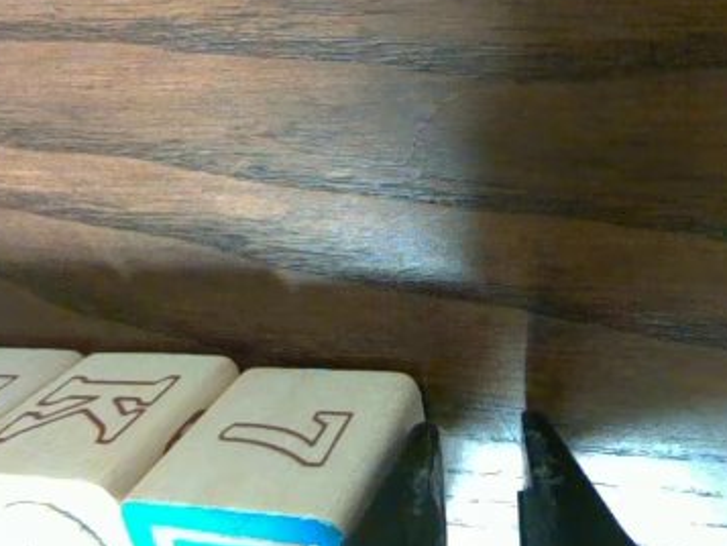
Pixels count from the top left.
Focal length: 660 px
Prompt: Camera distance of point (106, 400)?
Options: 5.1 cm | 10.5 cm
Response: 10.5 cm

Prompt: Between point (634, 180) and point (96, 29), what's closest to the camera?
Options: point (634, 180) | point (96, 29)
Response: point (634, 180)

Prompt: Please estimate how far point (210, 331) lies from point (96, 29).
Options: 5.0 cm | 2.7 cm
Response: 5.0 cm

